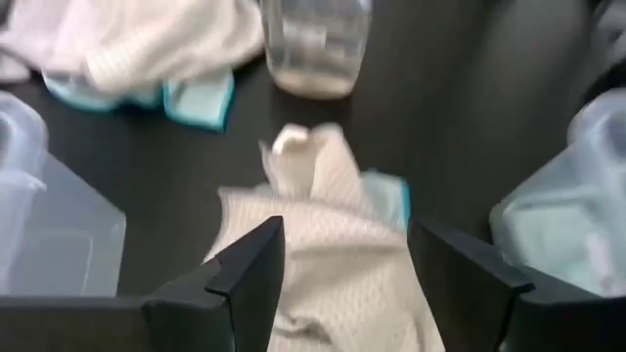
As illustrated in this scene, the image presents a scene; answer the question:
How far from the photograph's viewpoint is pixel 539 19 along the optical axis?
0.430m

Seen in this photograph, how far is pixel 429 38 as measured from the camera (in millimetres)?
404

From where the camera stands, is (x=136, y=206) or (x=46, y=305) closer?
(x=46, y=305)

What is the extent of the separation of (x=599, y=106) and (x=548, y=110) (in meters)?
0.218

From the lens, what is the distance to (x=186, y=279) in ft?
0.210

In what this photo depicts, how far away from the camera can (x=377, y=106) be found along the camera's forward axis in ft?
1.180

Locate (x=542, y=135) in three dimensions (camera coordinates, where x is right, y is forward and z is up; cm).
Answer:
(25.7, 35.6, 5.0)

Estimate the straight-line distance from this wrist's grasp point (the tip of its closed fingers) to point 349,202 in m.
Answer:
0.153

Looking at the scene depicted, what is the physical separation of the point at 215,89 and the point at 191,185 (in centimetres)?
11.1

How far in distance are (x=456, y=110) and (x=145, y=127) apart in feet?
1.131

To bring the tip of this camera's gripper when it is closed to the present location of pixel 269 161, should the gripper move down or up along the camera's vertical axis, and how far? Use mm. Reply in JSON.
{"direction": "up", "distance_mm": 36}

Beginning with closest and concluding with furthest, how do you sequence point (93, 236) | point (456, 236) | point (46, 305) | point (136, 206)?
point (46, 305) < point (456, 236) < point (93, 236) < point (136, 206)

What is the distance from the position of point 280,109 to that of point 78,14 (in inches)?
9.65

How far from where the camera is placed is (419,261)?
0.097 meters

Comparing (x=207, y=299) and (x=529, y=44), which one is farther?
(x=529, y=44)

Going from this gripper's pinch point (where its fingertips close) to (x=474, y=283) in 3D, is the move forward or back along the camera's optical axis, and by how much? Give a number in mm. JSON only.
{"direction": "back", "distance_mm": 40}

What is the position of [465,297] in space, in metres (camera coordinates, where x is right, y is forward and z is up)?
(0.035, 0.073, -0.028)

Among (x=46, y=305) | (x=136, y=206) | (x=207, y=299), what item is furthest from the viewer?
(x=136, y=206)

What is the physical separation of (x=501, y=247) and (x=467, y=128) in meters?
0.138

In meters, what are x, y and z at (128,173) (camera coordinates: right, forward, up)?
(-0.186, 0.314, 0.006)

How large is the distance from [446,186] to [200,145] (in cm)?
25.9

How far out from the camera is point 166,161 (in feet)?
1.051

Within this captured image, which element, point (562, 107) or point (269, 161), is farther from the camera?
point (562, 107)

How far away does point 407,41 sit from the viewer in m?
0.400

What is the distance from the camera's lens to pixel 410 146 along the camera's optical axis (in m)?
0.342

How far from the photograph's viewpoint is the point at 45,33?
1.135 feet

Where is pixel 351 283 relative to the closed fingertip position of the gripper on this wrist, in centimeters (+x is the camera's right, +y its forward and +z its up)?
(1.7, 12.6, -5.8)
